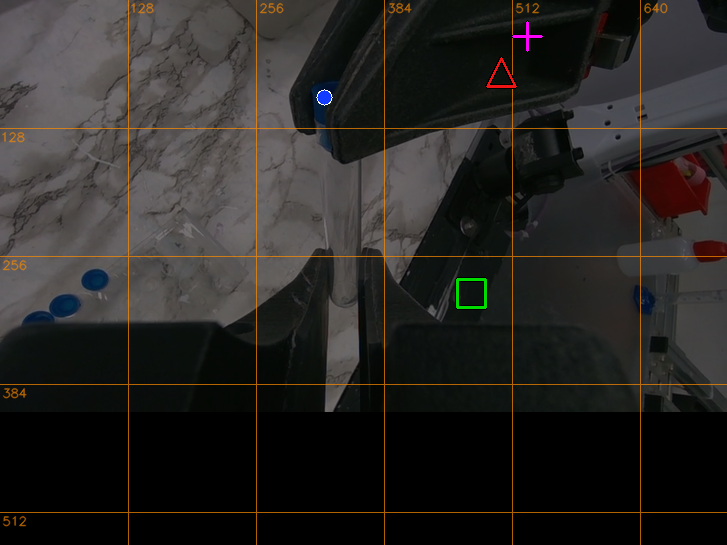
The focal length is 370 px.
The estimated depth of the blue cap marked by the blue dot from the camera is 93mm.
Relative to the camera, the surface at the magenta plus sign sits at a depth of 109mm.
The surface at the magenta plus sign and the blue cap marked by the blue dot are 65mm apart.
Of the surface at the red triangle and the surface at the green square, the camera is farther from the surface at the green square.
